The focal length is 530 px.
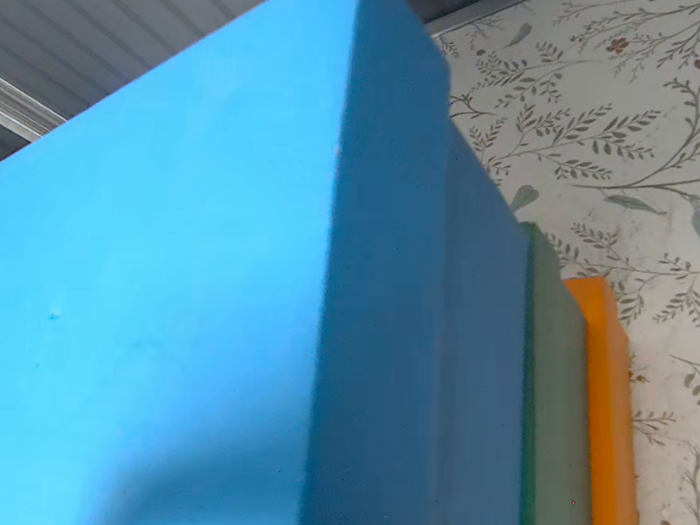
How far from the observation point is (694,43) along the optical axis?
1.488 feet

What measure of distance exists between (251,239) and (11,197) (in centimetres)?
13.8

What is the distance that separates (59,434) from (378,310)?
8.0 cm

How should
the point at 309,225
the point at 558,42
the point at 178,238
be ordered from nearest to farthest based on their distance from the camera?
the point at 309,225 < the point at 178,238 < the point at 558,42

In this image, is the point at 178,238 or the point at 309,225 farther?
the point at 178,238

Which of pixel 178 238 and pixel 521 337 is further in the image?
pixel 521 337

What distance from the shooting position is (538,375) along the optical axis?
0.653ft

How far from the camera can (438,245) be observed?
12.2 centimetres

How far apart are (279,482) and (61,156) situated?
13.8cm

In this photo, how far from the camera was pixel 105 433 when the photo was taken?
0.106 m

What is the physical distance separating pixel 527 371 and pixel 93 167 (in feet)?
0.516

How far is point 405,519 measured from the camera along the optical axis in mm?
98

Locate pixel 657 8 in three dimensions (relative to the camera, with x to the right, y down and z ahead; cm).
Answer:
(25.1, -19.5, 48.1)

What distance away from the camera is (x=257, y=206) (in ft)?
0.335

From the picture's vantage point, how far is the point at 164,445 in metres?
0.095

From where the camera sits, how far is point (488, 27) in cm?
57.1

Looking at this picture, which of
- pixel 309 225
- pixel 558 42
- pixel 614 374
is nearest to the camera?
pixel 309 225

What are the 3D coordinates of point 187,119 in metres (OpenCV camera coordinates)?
(-0.040, -0.032, 0.128)

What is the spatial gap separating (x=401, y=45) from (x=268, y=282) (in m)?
0.058

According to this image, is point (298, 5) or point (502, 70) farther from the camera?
point (502, 70)

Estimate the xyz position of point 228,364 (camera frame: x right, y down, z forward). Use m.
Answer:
(-0.022, 0.017, 0.093)

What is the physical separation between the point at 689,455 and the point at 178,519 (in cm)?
37.3

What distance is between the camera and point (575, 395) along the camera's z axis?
0.857 ft
